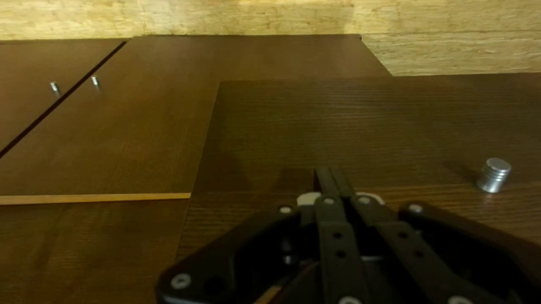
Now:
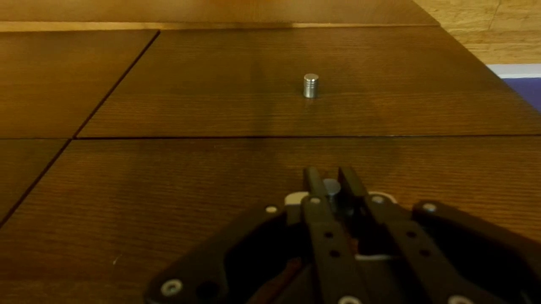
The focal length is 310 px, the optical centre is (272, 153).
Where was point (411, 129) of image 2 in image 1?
out of view
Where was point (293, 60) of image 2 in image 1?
hidden
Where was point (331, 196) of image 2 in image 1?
on the gripper
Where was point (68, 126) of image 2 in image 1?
out of view
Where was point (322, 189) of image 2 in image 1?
on the gripper
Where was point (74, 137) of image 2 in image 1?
out of view
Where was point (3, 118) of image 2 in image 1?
out of view
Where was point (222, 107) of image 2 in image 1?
out of view
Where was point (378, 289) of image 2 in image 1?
on the gripper
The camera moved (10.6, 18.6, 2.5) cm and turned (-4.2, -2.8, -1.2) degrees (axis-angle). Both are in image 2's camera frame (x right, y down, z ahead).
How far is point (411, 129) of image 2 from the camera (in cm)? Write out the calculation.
In image 1: out of view, so can't triangulate
Estimated depth: about 21.8 cm
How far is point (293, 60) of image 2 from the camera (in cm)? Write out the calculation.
In image 1: hidden, so can't triangulate
Estimated depth: about 31.3 cm
